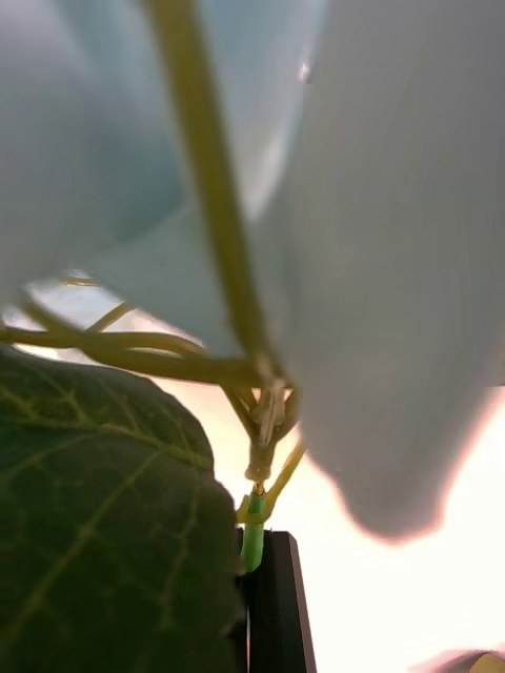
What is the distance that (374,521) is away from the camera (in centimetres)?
21.8

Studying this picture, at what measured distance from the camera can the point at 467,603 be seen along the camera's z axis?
0.24m

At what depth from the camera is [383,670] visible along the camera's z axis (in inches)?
10.24

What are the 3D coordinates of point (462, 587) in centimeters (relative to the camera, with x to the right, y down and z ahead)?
(12.5, 14.8, 24.1)

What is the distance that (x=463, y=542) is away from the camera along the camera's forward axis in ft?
0.76

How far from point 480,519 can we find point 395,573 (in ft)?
0.19

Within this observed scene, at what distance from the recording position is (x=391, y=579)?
23.8cm

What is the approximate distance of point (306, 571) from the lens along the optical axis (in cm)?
23.4

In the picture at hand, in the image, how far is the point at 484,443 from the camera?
0.21 meters

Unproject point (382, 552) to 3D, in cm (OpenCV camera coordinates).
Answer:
(7.5, 12.3, 23.2)

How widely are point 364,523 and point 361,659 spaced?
110mm

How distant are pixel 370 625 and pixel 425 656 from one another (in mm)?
46

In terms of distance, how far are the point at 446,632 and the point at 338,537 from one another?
0.10 meters

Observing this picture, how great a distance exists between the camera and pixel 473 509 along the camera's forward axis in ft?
0.73

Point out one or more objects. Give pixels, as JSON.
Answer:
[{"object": "dark leaf", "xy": [105, 505]}]
